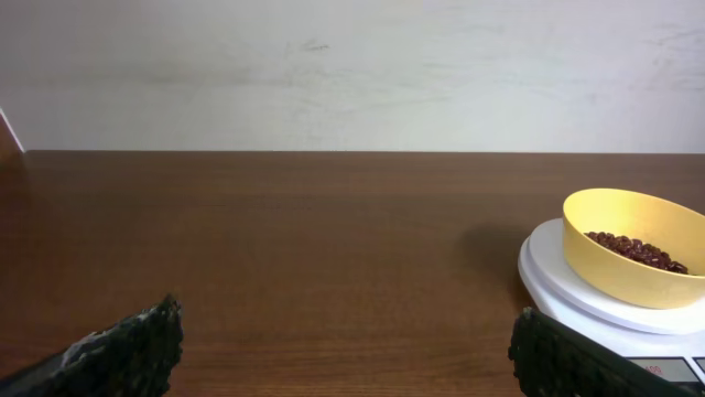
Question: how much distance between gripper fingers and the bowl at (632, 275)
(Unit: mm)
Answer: It measures 255 millimeters.

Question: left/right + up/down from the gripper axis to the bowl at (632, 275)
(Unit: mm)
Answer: You'd move 200 millimeters to the right and 87 millimeters down.

